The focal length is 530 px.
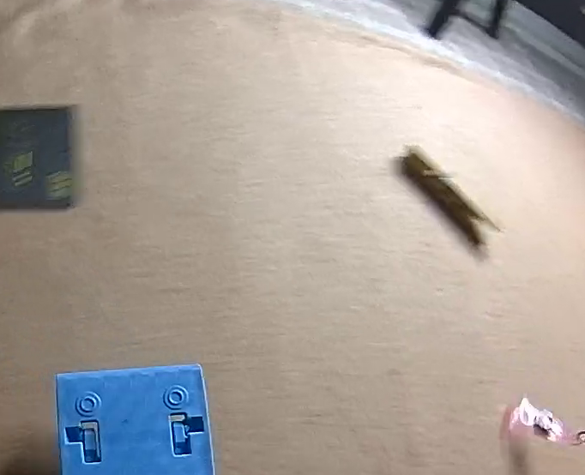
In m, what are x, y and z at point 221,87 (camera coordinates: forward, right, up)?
(0.245, -0.030, 0.072)

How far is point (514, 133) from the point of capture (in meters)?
0.37

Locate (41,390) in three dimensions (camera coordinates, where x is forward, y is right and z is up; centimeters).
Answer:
(13.3, -7.1, -4.3)

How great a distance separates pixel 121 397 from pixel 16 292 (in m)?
0.06

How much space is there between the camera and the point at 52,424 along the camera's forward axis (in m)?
0.13

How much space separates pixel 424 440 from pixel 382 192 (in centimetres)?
11.5

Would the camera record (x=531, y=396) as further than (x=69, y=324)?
Yes

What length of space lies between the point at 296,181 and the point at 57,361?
0.416ft

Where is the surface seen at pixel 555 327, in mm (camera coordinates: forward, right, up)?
(264, 148, -39)

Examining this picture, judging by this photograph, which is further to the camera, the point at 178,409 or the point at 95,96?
the point at 95,96

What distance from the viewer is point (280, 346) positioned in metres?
0.18

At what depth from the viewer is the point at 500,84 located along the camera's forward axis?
1.380 ft

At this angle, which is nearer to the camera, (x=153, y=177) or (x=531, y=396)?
(x=153, y=177)

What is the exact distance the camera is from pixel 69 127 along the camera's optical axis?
193 millimetres

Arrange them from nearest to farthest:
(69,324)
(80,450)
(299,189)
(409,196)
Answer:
1. (80,450)
2. (69,324)
3. (299,189)
4. (409,196)

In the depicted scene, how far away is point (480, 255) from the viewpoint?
0.26 meters

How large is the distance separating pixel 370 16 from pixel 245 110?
0.20 m

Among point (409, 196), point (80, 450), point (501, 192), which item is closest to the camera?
point (80, 450)

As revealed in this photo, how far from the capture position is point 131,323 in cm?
15.8

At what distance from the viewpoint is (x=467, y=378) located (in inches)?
8.28

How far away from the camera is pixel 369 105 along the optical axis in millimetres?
291

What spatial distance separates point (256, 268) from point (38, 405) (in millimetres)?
91
